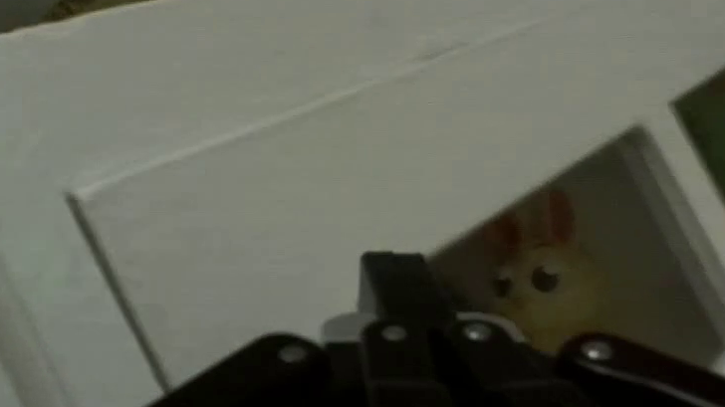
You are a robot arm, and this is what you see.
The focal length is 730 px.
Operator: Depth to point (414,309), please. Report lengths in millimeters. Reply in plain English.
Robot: The estimated depth of point (414,309) from the camera is 141 mm.
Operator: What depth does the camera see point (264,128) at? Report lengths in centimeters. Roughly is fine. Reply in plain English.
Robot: Measured from the camera, point (264,128) is 20 cm away.
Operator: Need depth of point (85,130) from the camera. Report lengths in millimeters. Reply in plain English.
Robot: Looking through the camera, point (85,130) is about 171 mm away.
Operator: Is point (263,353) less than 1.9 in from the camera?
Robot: No
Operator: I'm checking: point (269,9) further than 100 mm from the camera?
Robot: Yes
